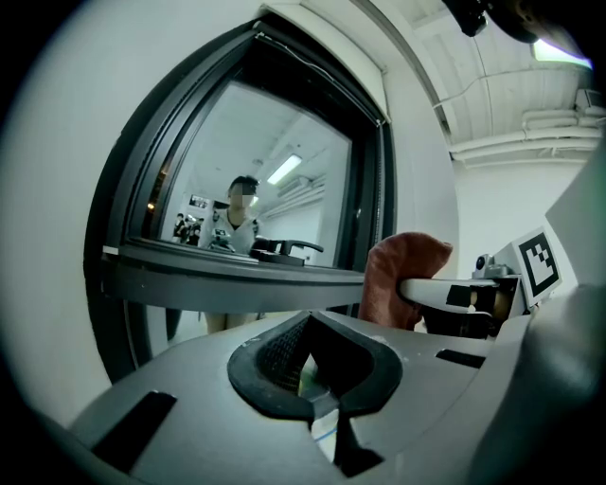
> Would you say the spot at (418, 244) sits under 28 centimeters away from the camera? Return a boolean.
True
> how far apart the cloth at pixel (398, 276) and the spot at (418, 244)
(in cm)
4.2 centimeters
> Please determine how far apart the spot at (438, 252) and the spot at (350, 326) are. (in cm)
13.1 centimeters
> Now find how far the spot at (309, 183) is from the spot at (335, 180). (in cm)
255.5 centimeters
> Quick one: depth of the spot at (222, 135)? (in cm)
193.7 centimeters
